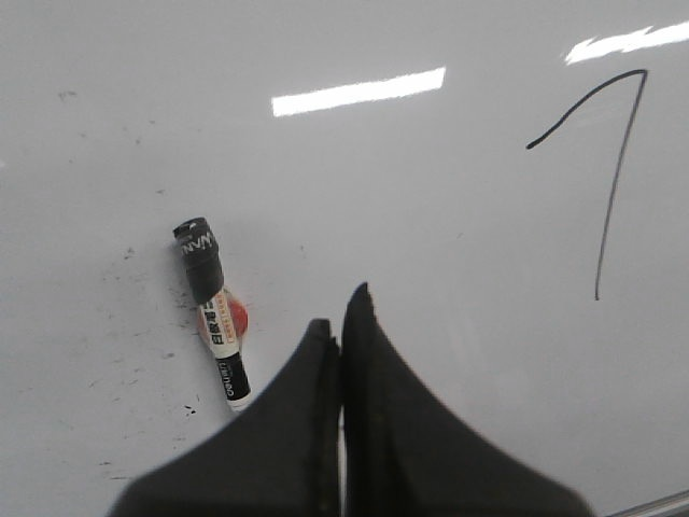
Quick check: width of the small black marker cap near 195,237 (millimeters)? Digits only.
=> 18
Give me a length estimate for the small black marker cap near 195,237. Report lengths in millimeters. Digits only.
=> 45
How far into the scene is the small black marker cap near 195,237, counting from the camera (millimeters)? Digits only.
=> 293
